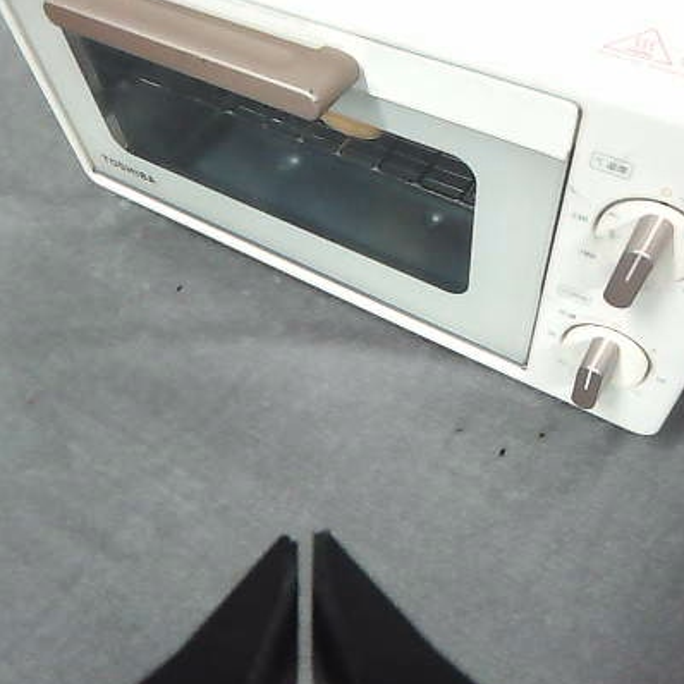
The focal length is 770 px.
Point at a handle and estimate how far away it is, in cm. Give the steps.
Location: (289, 76)
Opposite edges: (189, 76), (209, 15)
Size in pixels = √((209 - 189)² + (76 - 15)²) = 64 px
True size ≈ 2.5 cm
Distance from the camera = focal length · true size / size in pixels = 770 · 2.5 / 64 = 30.1 cm
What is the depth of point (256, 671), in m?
0.08
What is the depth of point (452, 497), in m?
0.39
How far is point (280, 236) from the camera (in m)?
0.43
